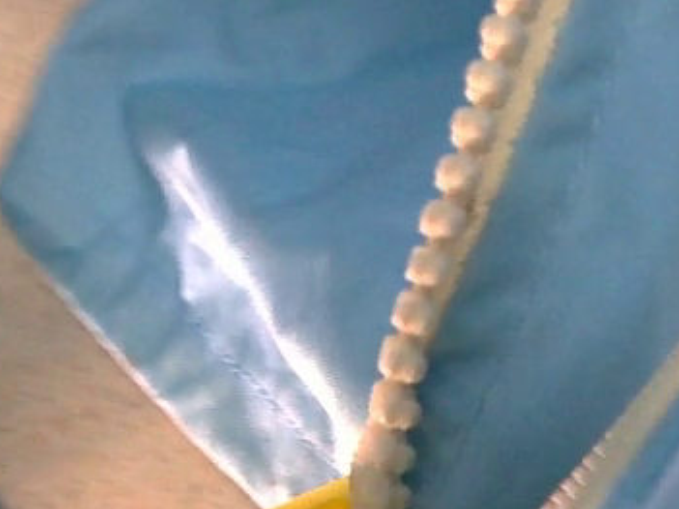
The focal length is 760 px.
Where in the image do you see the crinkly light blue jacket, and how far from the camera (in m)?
(235, 250), 0.225 m

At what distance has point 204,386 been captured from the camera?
0.230 metres

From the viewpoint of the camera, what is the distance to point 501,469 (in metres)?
0.065

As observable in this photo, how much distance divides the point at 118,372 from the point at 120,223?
4.9 cm

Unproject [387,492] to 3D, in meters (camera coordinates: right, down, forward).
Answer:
(0.004, 0.020, 0.065)

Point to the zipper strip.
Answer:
(447, 192)

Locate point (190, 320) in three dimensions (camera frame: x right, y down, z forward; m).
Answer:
(-0.045, 0.020, 0.235)

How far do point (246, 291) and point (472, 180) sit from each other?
0.533 feet

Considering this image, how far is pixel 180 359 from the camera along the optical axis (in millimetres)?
237

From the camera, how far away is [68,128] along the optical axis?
27.0 centimetres

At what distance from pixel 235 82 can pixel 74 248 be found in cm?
8.3

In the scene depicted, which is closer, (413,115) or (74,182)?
(413,115)

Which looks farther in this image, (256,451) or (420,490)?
(256,451)

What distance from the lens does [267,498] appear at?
0.214 metres

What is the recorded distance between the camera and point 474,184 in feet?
0.216

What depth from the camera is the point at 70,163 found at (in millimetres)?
268

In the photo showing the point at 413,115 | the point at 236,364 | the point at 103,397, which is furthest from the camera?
the point at 103,397

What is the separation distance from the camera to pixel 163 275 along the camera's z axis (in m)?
0.242

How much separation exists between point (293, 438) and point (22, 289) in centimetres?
12.7
